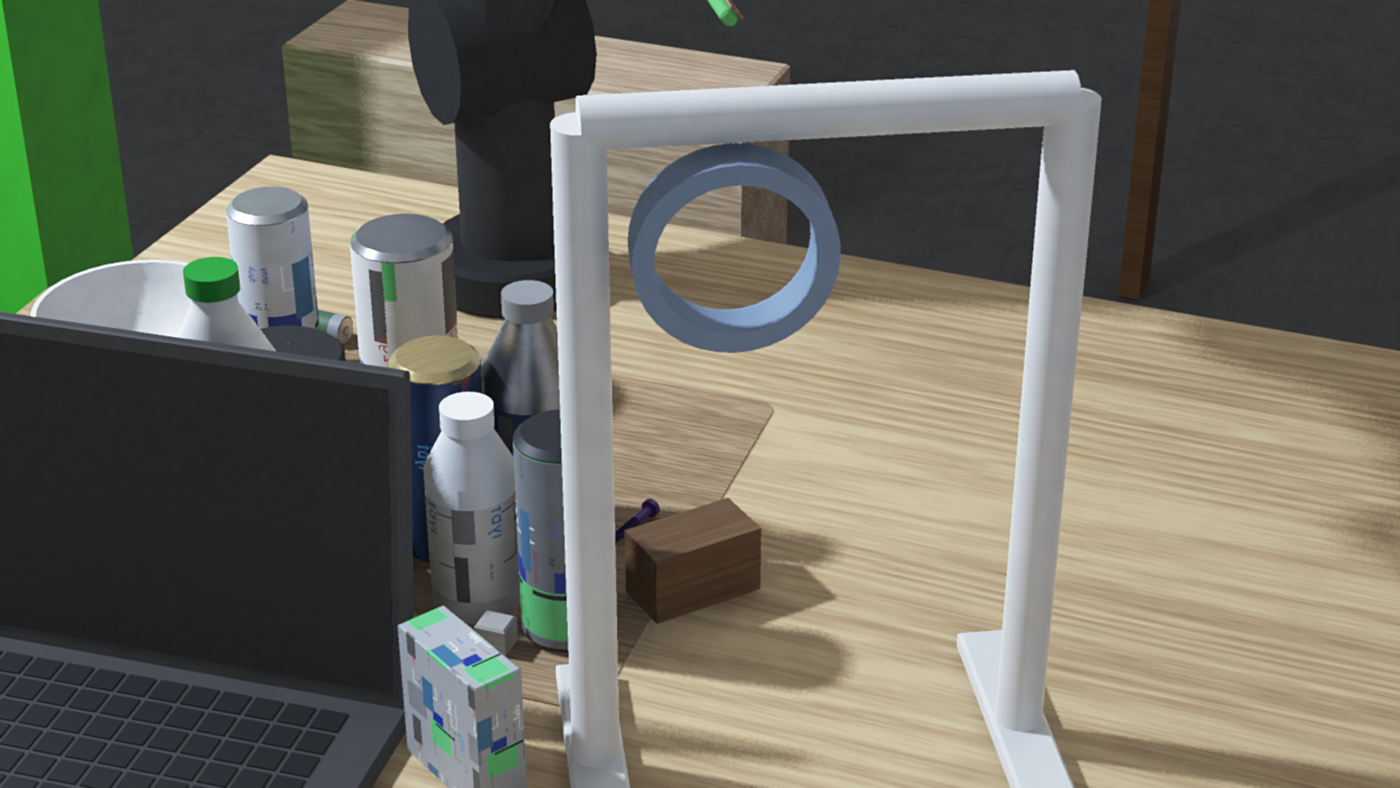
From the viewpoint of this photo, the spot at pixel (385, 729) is 4.1 ft away.
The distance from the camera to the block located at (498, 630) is 4.3 ft.
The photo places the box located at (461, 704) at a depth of 3.8 ft.
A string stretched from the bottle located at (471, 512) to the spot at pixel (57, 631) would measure 0.8 ft.
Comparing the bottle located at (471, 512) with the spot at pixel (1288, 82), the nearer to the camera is the bottle located at (471, 512).
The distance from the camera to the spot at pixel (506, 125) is 5.3 ft.
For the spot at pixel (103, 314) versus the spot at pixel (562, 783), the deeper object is the spot at pixel (103, 314).
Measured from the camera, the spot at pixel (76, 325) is 4.0 ft away.
